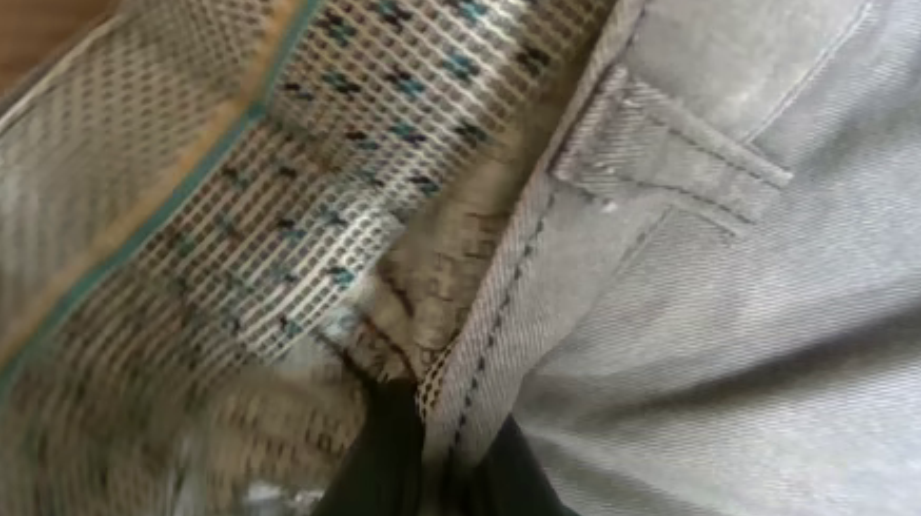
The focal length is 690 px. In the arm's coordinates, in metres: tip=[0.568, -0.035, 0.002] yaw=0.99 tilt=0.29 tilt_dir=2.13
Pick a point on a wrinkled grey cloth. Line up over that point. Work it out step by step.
Wrinkled grey cloth: at (791, 333)
Going straight down, the gripper lands at: (432, 384)
Gap right in the picture: about 0.066 m
Gap up in the picture: about -0.001 m
Picture right, in the arm's axes = (cos(yaw), sin(yaw)) = (cos(0.99), sin(0.99)) = (0.549, 0.836)
Picture up, in the arm's axes = (-sin(yaw), cos(yaw)) = (-0.836, 0.549)
Move = gap right * picture right + gap up * picture up = 0.066 * (0.549, 0.836) + (-0.001) * (-0.836, 0.549) = (0.037, 0.055) m
New position = tip + move = (0.568, -0.035) + (0.037, 0.055) = (0.605, 0.020) m
Length of the move = sqrt(0.037^2 + 0.055^2) = 0.066 m
Lined up before the move (within 0.02 m)? 0.066 >= 0.02, so no
